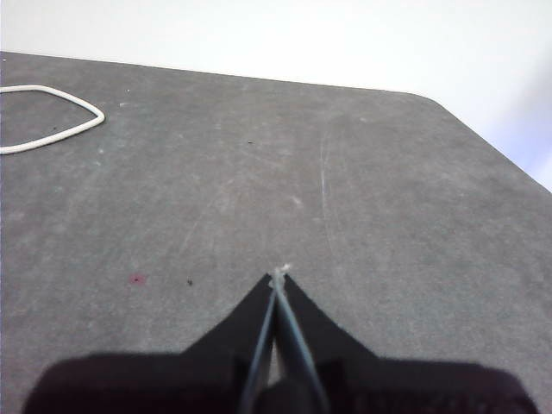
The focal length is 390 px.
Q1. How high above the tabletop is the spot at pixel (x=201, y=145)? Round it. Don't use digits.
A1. Zero centimetres

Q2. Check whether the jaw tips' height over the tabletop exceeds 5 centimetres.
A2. Yes

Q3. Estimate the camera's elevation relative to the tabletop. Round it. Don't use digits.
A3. Twenty-one centimetres

